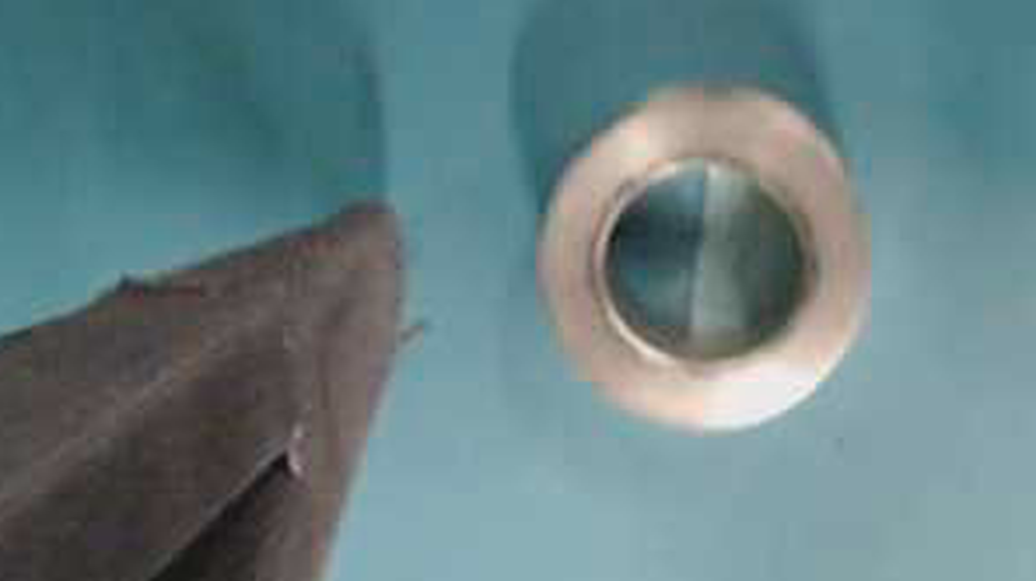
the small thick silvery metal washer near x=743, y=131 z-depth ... 14.5 centimetres
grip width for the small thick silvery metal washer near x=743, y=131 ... 2.1 centimetres
